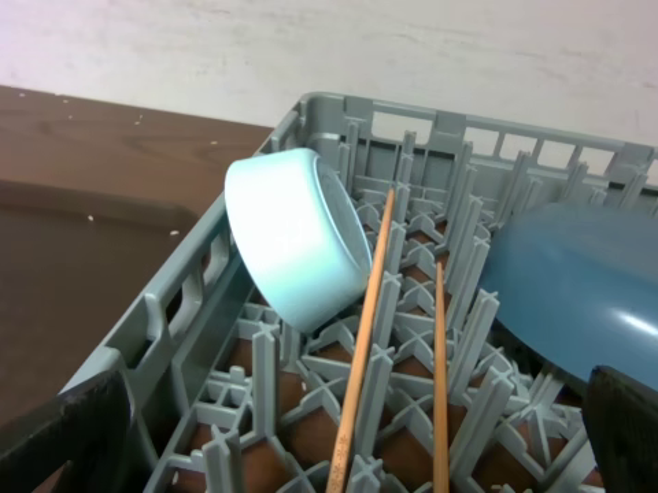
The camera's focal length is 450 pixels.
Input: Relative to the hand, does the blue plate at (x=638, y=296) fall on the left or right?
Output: right
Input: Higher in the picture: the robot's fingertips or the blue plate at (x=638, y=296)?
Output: the blue plate at (x=638, y=296)
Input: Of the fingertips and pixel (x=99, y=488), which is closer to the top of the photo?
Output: the fingertips
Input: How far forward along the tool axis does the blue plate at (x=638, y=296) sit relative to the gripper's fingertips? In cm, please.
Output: about 12.1 cm
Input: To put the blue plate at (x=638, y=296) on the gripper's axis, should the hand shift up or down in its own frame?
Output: down
